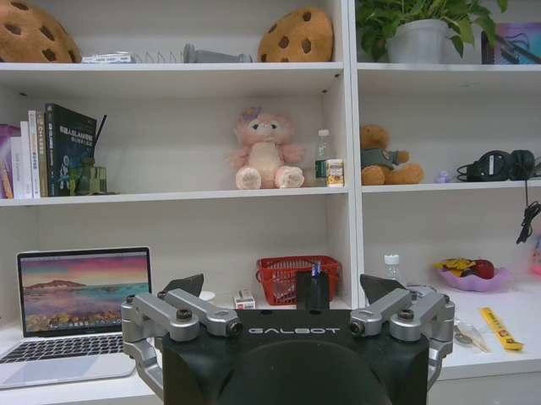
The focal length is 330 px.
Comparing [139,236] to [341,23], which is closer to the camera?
[341,23]

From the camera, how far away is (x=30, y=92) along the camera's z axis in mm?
999

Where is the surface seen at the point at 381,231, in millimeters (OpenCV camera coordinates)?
(413, 95, 1181)

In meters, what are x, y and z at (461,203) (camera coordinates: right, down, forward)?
(0.719, -0.005, 1.205)

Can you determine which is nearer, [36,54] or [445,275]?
[36,54]

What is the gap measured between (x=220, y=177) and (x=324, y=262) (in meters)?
0.459

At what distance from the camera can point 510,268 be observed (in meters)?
1.229

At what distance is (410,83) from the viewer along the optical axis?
105.7 centimetres

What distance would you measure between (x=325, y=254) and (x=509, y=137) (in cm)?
82.4

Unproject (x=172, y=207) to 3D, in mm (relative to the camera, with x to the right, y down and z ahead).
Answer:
(-316, 10, 1113)

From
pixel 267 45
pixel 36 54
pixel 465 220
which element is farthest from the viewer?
pixel 465 220

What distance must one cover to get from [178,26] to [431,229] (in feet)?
3.715

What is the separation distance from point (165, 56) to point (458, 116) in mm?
1059

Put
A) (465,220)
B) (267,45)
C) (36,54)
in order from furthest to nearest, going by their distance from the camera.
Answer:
(465,220) → (267,45) → (36,54)

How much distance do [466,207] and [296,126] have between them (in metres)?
0.694

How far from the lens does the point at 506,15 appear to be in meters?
1.168

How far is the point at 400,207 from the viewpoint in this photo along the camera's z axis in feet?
3.888

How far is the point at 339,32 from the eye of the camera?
0.948 meters

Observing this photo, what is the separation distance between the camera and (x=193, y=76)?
91.4 cm

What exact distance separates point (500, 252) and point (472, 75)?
0.662 meters

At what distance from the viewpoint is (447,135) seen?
1199 mm

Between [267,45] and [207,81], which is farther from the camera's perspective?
[267,45]

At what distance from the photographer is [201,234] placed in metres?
1.123
